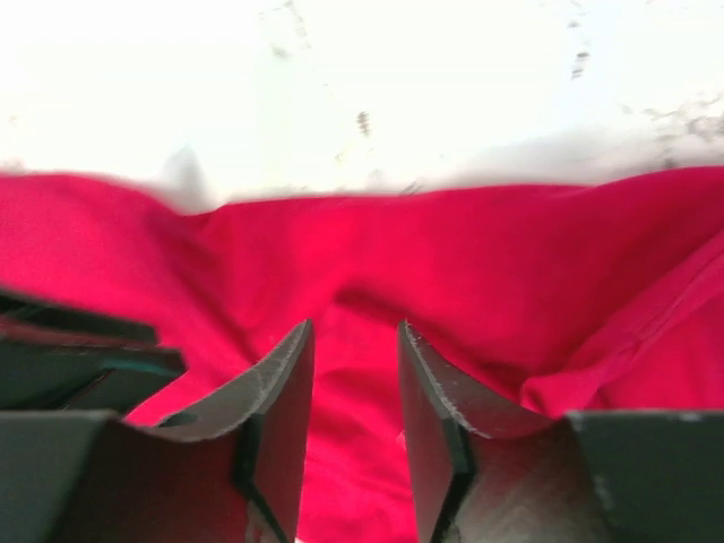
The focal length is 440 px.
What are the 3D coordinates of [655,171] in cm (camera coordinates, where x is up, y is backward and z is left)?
(3.8, -16.3, -11.0)

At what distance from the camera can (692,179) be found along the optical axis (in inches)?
6.12

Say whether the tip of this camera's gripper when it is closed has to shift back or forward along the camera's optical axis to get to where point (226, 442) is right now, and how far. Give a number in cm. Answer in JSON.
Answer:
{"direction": "back", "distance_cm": 9.5}

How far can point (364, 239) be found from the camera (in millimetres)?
215

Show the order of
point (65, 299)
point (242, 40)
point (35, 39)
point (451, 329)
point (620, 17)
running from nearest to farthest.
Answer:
point (620, 17), point (451, 329), point (242, 40), point (35, 39), point (65, 299)

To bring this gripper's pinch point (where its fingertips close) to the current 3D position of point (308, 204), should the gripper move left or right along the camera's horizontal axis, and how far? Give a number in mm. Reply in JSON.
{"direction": "left", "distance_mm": 24}

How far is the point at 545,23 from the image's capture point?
169 mm

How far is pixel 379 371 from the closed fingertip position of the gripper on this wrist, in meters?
0.08

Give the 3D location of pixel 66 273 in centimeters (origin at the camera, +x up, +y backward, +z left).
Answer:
(0.0, -31.4, 21.1)

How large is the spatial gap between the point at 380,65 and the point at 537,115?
72 mm

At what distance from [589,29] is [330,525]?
0.888ft

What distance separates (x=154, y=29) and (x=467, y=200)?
19.9 centimetres

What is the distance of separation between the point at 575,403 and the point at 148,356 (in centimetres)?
18.5

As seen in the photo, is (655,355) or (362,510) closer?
(655,355)

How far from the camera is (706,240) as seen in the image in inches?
6.19

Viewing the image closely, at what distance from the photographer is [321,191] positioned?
0.22 meters

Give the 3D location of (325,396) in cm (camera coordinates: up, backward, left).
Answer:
(-6.4, -22.8, 1.8)

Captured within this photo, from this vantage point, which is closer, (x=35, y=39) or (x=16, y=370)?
(x=16, y=370)

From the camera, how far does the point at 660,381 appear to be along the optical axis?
0.17 metres

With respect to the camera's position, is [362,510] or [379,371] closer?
[379,371]

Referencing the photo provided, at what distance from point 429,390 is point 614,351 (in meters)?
0.12

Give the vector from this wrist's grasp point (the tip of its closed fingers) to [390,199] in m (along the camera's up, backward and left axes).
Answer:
(0.055, -0.059, -0.016)

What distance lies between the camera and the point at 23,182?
12.49 inches

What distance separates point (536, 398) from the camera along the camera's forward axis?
184 mm

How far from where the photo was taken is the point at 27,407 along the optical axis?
0.17 metres

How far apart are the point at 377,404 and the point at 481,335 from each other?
0.06 metres

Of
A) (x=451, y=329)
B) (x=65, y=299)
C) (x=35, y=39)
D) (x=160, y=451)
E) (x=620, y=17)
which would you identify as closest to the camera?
(x=160, y=451)
